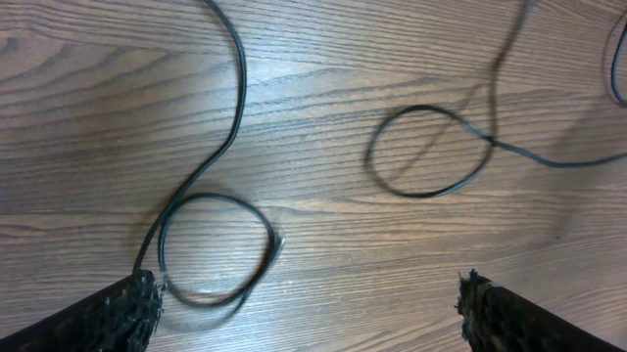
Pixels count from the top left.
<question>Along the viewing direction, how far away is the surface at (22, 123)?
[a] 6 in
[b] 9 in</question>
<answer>[b] 9 in</answer>
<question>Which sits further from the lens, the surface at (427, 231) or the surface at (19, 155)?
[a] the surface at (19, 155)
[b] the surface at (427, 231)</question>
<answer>[b] the surface at (427, 231)</answer>
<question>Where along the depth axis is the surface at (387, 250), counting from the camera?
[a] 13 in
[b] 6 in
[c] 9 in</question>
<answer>[a] 13 in</answer>
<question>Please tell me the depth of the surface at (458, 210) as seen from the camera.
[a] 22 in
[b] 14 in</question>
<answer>[b] 14 in</answer>
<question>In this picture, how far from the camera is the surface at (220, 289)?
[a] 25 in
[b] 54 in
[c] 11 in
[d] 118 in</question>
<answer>[c] 11 in</answer>
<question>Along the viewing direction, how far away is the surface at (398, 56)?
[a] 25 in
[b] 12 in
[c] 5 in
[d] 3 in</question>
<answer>[b] 12 in</answer>
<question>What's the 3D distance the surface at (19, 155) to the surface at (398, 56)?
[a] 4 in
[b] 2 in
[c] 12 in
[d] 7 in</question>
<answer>[c] 12 in</answer>
